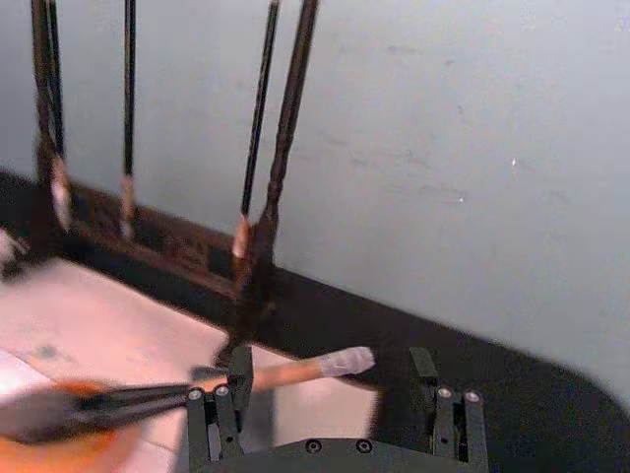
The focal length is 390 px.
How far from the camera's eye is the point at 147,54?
49.1cm

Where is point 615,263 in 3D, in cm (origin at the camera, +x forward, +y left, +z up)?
(39.5, -31.1, -2.7)

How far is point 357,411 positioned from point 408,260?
0.658 feet

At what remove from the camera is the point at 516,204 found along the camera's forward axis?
40.7 centimetres

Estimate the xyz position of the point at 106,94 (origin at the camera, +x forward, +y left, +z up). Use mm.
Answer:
(531, 285, 197)

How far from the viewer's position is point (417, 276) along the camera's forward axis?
47.2cm

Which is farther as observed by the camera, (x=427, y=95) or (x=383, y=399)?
(x=427, y=95)

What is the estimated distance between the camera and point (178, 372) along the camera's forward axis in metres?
0.330

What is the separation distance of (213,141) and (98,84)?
0.623 ft

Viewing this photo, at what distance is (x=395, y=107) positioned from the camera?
1.359 feet

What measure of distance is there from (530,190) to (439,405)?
340 millimetres

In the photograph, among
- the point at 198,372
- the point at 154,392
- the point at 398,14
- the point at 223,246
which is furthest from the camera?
the point at 398,14

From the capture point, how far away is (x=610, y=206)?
37.9 centimetres

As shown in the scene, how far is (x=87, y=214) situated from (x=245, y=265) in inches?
7.53

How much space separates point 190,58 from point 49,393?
0.388 metres

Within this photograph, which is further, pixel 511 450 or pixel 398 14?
pixel 398 14

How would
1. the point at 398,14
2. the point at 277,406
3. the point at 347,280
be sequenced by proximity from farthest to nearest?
the point at 347,280
the point at 398,14
the point at 277,406

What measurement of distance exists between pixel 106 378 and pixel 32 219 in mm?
200

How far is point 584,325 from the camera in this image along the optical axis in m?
0.426

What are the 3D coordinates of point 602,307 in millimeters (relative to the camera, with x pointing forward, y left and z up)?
(413, -312, -76)

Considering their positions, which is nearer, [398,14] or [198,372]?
[198,372]

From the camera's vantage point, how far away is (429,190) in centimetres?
43.3

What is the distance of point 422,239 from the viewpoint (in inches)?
17.90
